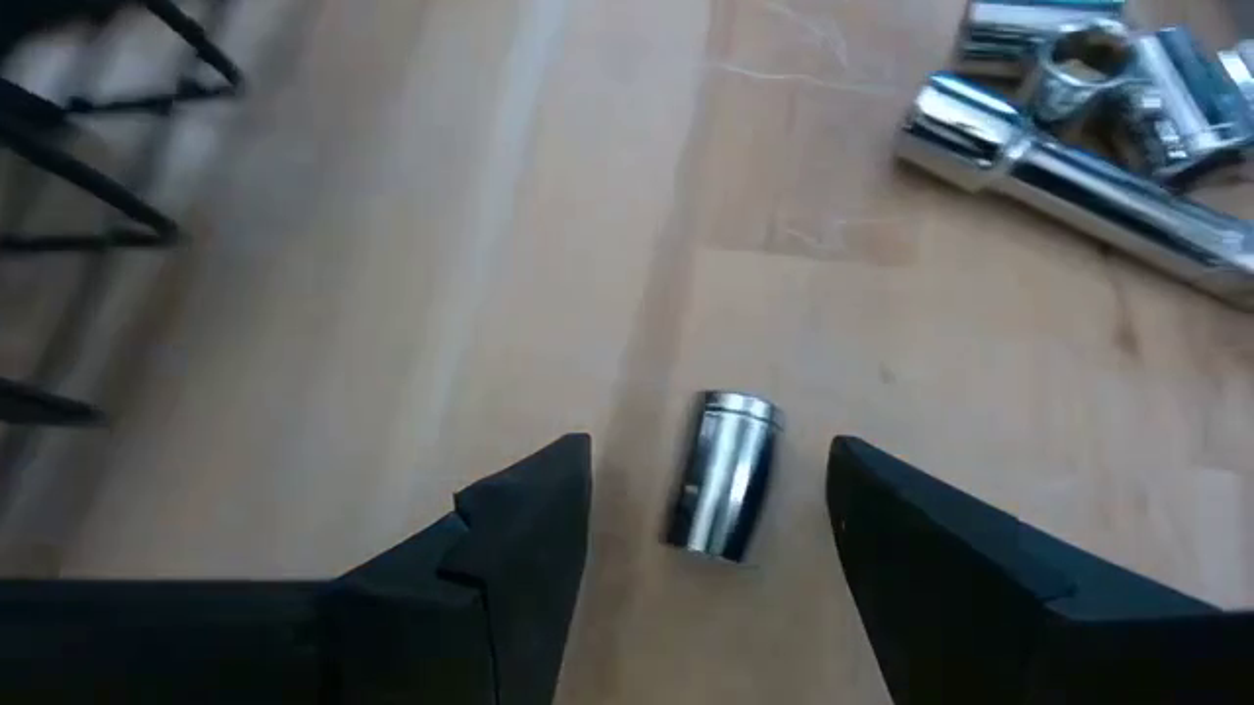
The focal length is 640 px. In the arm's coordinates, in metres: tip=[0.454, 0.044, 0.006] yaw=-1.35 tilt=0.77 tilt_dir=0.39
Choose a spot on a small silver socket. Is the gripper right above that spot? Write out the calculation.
Small silver socket: pixel (723, 476)
Going straight down, the gripper lands at: (691, 469)
Gap right in the picture ~ 0.006 m
Gap up in the picture ~ -0.002 m
Picture right, in the arm's axes = (cos(yaw), sin(yaw)) = (cos(-1.35), sin(-1.35)) = (0.219, -0.976)
Picture up, in the arm's axes = (-sin(yaw), cos(yaw)) = (0.976, 0.219)
Move = gap right * picture right + gap up * picture up = 0.006 * (0.219, -0.976) + (-0.002) * (0.976, 0.219) = (-0.001, -0.006) m
New position = tip + move = (0.454, 0.044) + (-0.001, -0.006) = (0.453, 0.038) m
Length of the move = sqrt((-0.001)**2 + (-0.006)**2) = 0.006 m
Lined up (within 0.02 m)? 0.006 < 0.02, so yes
